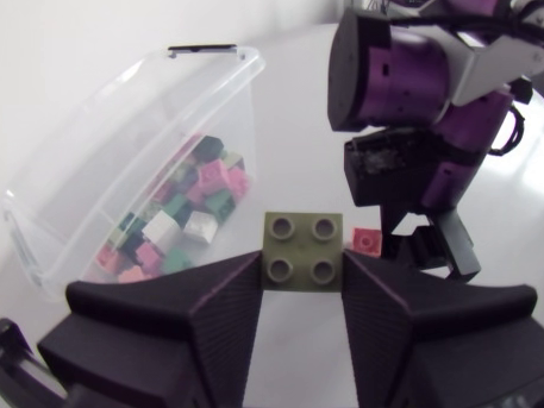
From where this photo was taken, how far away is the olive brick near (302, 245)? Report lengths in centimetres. 10.2 centimetres
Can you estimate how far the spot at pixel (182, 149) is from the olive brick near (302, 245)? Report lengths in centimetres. 13.9 centimetres
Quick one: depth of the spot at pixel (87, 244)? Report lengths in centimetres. 13.3 centimetres
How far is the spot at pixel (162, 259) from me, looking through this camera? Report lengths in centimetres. 23.4 centimetres
